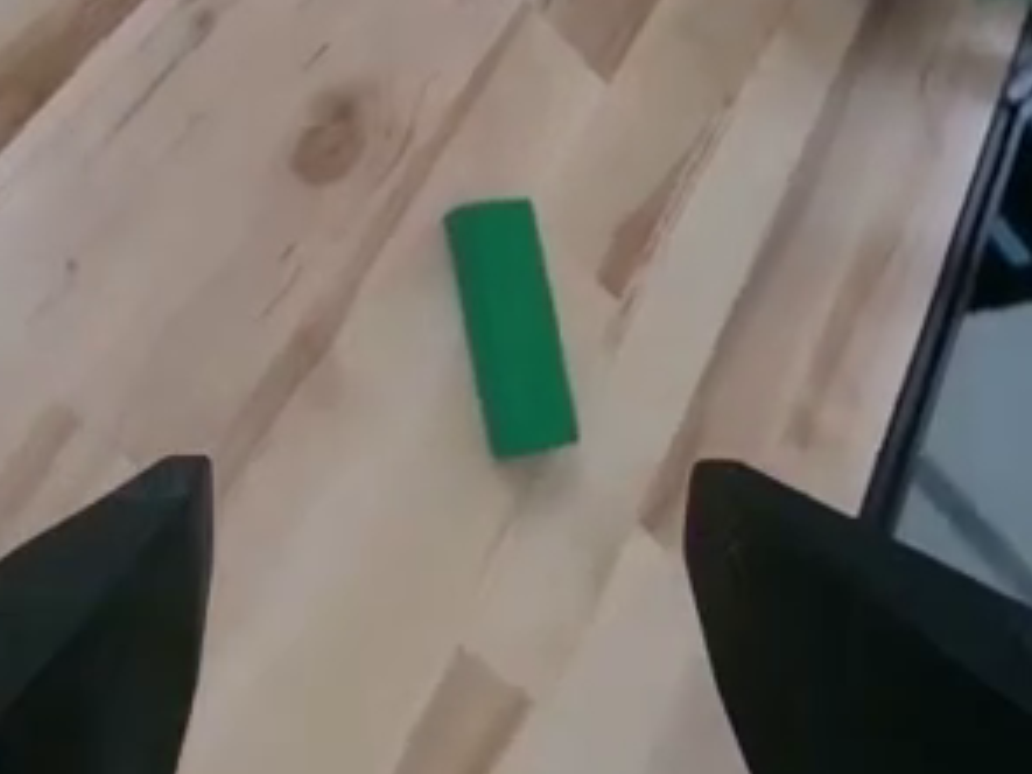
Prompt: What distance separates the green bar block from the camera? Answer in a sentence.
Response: The green bar block sits 0.340 m from the camera.

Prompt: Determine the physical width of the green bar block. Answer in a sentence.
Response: To grasp the green bar block, the gripper must open about 0.028 m.

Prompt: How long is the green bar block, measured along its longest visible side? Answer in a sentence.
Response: Along its longest axis, the green bar block measures 0.077 m.

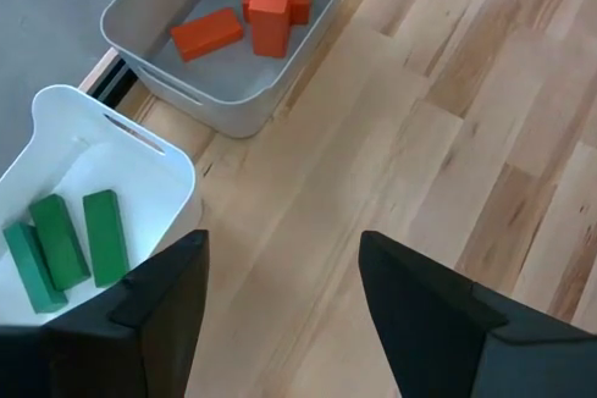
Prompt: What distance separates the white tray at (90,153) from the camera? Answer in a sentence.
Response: The white tray at (90,153) sits 0.344 m from the camera.

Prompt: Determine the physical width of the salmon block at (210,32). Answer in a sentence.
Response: To grasp the salmon block at (210,32), the gripper must open about 0.033 m.

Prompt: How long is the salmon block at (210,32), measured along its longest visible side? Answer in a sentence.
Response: Along its longest axis, the salmon block at (210,32) measures 0.060 m.

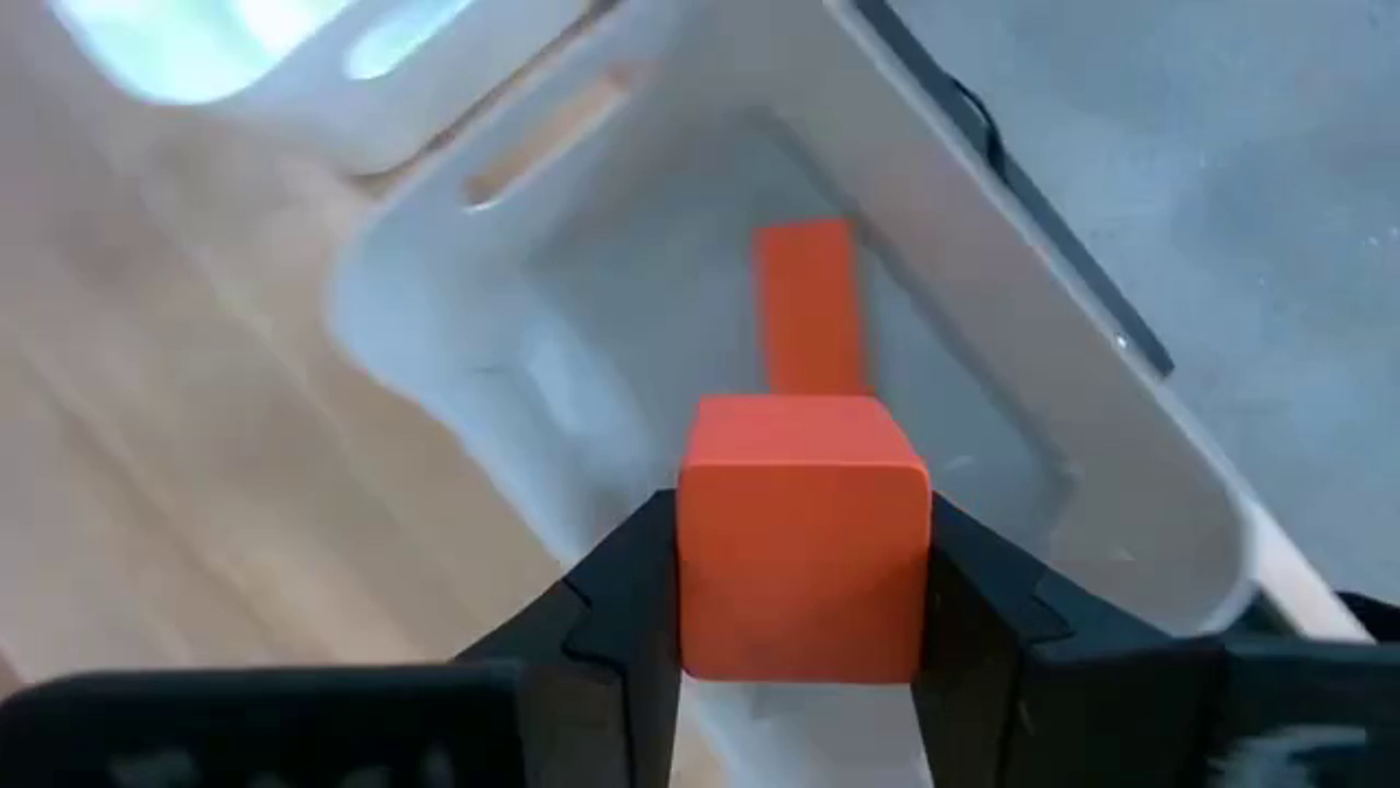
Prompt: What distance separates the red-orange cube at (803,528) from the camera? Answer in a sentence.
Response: The red-orange cube at (803,528) sits 0.085 m from the camera.

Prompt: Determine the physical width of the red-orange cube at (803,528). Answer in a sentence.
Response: To grasp the red-orange cube at (803,528), the gripper must open about 0.030 m.

